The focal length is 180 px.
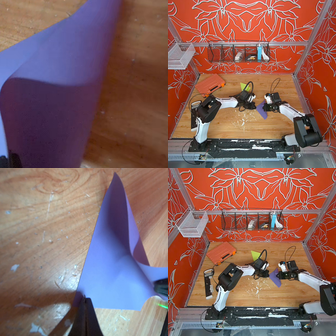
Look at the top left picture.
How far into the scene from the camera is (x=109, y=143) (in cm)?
13.1

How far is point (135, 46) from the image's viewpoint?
12.6 cm

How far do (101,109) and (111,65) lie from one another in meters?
0.026

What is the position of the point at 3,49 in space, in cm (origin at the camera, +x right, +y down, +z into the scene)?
(-6.1, -2.5, 13.1)

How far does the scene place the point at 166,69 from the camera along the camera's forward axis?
0.126 m

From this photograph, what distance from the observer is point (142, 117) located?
129mm

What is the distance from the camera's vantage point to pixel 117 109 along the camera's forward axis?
129 millimetres

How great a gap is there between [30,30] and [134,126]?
0.087m

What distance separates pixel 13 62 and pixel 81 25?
0.177 ft

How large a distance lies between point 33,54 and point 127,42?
0.058 m

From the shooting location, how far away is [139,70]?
4.99 inches

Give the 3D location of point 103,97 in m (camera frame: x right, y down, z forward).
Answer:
(0.011, 0.008, 0.129)

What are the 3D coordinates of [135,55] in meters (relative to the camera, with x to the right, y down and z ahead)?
(0.028, -0.016, 0.126)

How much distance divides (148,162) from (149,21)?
0.075 m

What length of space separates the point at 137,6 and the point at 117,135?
0.073m

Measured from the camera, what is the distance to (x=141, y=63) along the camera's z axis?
0.415ft

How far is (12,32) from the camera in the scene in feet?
0.426

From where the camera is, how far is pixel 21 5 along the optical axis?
128 millimetres
